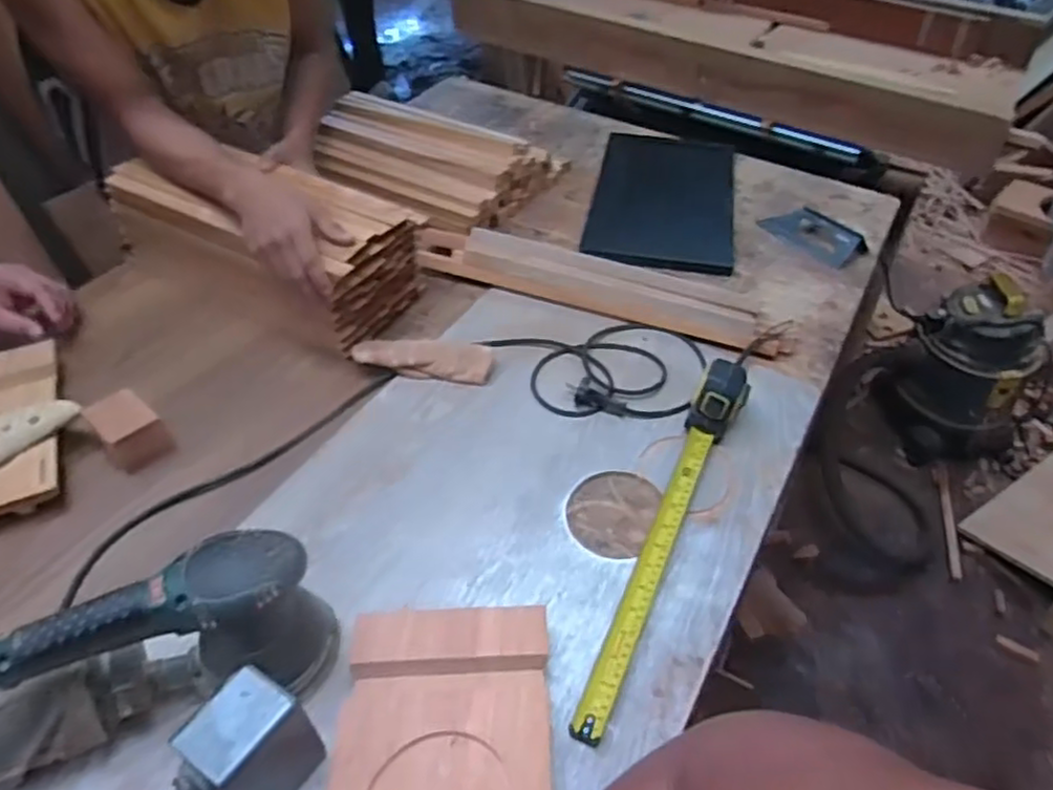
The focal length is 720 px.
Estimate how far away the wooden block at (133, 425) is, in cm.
78.9
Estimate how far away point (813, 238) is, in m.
1.157
